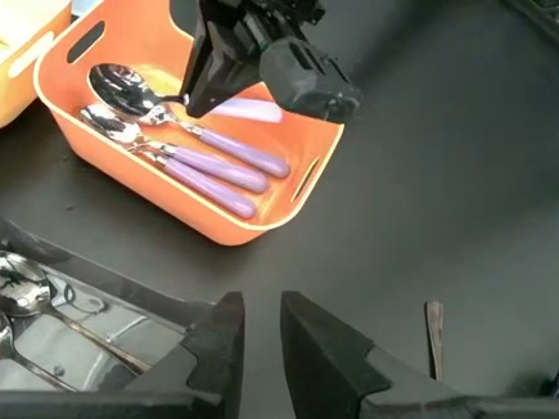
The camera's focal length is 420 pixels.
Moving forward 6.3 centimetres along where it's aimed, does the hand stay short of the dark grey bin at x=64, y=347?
yes
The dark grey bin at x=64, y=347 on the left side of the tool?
yes
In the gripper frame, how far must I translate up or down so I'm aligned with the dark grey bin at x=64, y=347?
11.8 centimetres down
